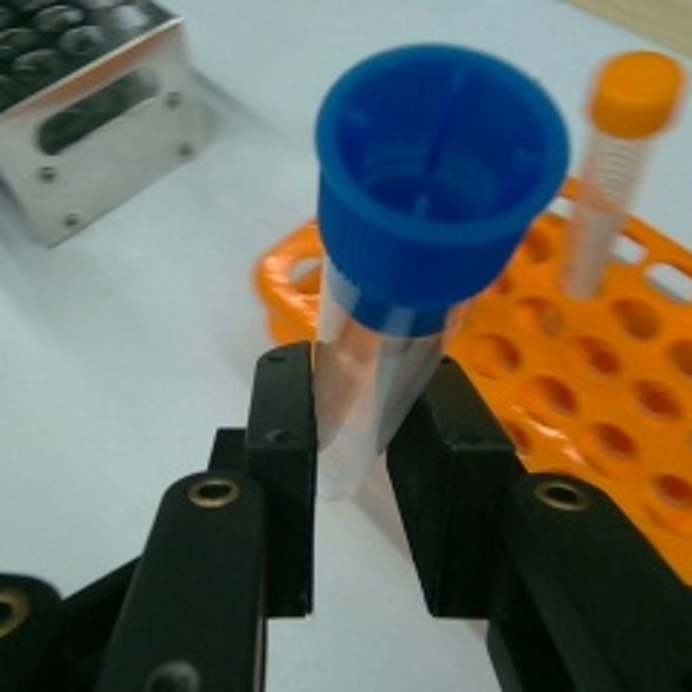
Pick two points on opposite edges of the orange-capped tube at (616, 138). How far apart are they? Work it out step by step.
Actual size ≈ 6.0 cm
Opposite edges: (570, 247), (653, 54)
Size in the image = √((653 - 570)² + (247 - 54)²) = 210 px
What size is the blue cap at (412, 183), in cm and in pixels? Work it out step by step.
Actual size ≈ 2.0 cm
Opposite edges: (347, 277), (498, 62)
Size in the image = √((498 - 347)² + (277 - 62)²) = 263 px
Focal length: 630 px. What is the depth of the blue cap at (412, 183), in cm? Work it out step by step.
Distance = focal length × actual size / size in the image = 630 × 2.0 / 263 = 4.8 cm
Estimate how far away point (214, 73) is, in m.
0.370
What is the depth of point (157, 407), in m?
0.262
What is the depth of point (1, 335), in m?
0.287
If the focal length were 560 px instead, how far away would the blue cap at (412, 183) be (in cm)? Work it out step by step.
Distance = focal length × actual size / size in the image = 560 × 2.0 / 263 = 4.3 cm
